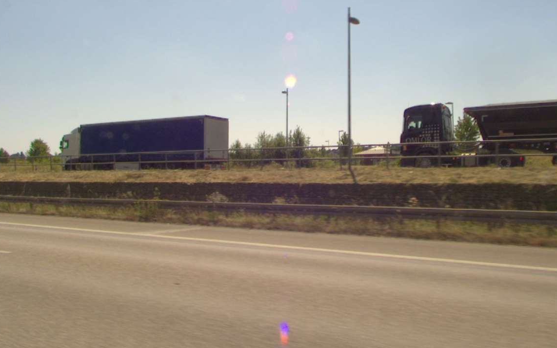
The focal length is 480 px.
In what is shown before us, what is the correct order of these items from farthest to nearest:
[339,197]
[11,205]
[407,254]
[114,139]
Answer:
[114,139] > [11,205] > [339,197] > [407,254]

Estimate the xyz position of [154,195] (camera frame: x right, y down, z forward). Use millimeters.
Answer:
(-5764, 967, 22415)

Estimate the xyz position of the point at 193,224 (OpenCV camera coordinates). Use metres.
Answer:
(-2.92, 1.69, 16.55)

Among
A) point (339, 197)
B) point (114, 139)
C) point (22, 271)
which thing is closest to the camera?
point (22, 271)

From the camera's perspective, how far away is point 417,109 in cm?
2422

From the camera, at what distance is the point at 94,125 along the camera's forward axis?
3905 centimetres

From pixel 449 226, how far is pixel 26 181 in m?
24.6

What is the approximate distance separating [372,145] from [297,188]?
356cm

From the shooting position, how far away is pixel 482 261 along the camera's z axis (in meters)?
9.21

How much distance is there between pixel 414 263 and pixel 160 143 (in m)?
28.7

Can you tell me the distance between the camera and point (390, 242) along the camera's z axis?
39.2 feet

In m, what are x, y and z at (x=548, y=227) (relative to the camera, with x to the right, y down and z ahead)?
(6.34, 1.22, 11.17)

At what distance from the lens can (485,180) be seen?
1493 centimetres

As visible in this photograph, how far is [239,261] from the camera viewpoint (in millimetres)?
9104

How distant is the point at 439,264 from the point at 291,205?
9843mm

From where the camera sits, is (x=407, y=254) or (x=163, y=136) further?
(x=163, y=136)

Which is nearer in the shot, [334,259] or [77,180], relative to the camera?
[334,259]

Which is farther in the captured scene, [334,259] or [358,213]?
[358,213]

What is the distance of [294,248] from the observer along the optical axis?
1092cm

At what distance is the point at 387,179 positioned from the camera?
17027mm

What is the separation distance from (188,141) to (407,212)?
22928 millimetres

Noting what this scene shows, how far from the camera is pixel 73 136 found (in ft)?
134

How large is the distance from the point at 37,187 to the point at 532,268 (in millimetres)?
26408
